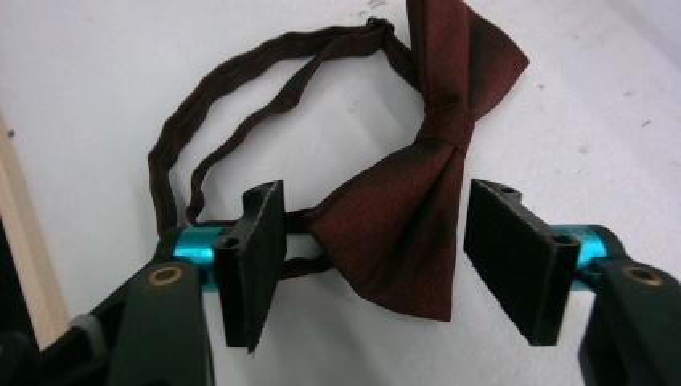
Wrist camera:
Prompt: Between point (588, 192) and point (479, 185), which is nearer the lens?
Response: point (479, 185)

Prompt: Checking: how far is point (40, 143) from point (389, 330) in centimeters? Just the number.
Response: 14.9

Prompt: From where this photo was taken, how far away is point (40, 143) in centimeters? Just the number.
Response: 13.5

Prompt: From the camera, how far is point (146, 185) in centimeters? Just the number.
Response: 13.1

